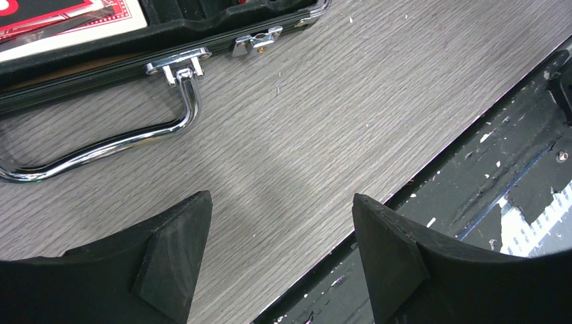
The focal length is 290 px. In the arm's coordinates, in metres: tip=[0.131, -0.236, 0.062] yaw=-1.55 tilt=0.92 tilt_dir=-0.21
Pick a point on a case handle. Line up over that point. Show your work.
Case handle: at (15, 173)
Spot straight below the gripper: (259, 191)
Gap right in the picture ≈ -0.131 m
Gap up in the picture ≈ 0.014 m
Picture right, in the arm's axes = (cos(yaw), sin(yaw)) = (cos(-1.55), sin(-1.55)) = (0.021, -1.000)
Picture up, in the arm's axes = (-sin(yaw), cos(yaw)) = (1.000, 0.021)
Move = gap right × picture right + gap up × picture up = -0.131 × (0.021, -1.000) + 0.014 × (1.000, 0.021) = (0.011, 0.131) m
New position = tip + move = (0.131, -0.236) + (0.011, 0.131) = (0.142, -0.105) m
Distance to move = √(0.011² + 0.131²) = 0.131 m
Lined up before moving (within 0.02 m)? 0.131 ≥ 0.02, so no
